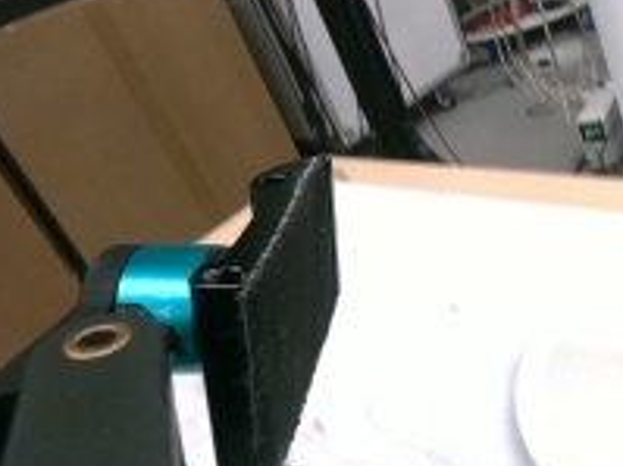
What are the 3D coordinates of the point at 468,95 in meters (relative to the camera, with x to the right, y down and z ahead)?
(0.632, -0.557, 2.663)

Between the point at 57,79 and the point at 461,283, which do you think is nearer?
the point at 461,283

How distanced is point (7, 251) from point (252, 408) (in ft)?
6.81

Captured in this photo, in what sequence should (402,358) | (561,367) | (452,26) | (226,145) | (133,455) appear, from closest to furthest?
(133,455) → (561,367) → (402,358) → (226,145) → (452,26)

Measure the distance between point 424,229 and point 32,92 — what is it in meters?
1.63

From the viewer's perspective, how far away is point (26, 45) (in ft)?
6.30

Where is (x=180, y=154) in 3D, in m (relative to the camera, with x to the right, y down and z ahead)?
(-0.386, -0.243, 2.179)

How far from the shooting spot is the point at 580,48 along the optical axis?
2546 mm

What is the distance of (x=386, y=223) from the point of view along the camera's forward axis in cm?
62.4

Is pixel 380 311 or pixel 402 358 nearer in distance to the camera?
pixel 402 358

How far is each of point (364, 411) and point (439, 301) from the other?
101mm

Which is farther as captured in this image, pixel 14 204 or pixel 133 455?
pixel 14 204

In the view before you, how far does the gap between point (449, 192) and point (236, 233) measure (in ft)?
0.90

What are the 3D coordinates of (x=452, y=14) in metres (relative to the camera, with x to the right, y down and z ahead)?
(0.563, -0.882, 2.630)

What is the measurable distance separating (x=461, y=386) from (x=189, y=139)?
1.88m

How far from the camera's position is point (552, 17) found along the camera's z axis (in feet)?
8.79

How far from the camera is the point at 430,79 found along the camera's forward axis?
261.4cm

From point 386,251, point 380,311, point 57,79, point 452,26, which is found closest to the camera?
point 380,311

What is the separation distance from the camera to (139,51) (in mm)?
2060

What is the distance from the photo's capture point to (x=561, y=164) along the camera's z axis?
1.87 m

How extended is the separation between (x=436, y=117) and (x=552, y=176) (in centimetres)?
206.7

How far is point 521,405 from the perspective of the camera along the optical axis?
355 mm

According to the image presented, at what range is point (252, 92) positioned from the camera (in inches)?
89.16
